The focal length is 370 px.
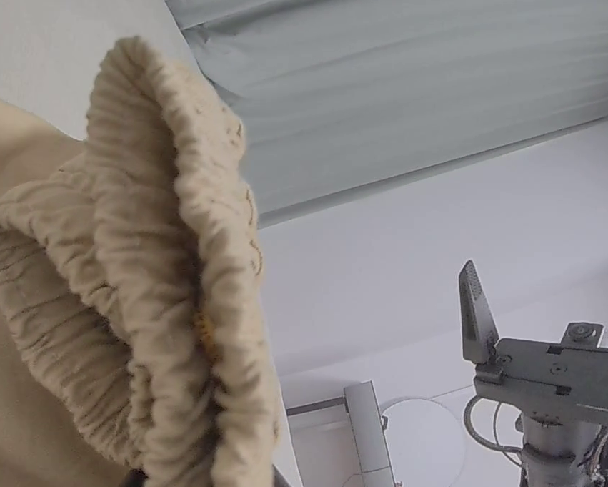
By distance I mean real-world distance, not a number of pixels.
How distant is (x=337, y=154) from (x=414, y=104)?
0.424m

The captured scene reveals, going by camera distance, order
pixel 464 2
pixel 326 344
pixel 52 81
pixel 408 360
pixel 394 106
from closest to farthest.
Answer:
pixel 52 81 < pixel 464 2 < pixel 394 106 < pixel 326 344 < pixel 408 360

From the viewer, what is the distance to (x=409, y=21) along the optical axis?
1.284 m

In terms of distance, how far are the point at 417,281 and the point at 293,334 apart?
745 millimetres

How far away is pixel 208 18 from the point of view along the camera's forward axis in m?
1.067

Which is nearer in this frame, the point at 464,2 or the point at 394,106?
the point at 464,2

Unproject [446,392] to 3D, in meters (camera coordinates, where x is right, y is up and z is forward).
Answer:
(0.983, -0.962, 2.402)

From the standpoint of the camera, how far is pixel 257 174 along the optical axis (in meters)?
1.813

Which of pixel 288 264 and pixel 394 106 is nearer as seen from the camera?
pixel 394 106

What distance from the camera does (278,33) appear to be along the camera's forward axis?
1.198 m

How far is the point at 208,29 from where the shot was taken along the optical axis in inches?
45.29

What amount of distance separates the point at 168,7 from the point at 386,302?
5.739 feet

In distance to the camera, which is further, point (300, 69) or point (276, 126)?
point (276, 126)

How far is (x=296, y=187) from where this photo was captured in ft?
6.483

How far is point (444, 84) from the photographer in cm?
160.4

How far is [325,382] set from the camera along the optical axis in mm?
2427

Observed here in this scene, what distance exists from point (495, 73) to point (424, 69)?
41.1 centimetres

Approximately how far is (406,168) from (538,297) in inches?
50.79

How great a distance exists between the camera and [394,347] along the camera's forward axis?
2.423m

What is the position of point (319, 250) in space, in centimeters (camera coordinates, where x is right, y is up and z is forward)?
(9.0, -3.9, 213.2)

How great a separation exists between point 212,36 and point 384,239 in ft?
4.622

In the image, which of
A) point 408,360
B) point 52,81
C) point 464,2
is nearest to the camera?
point 52,81

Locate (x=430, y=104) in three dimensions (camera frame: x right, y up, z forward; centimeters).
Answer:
(60.4, 62.9, 169.5)
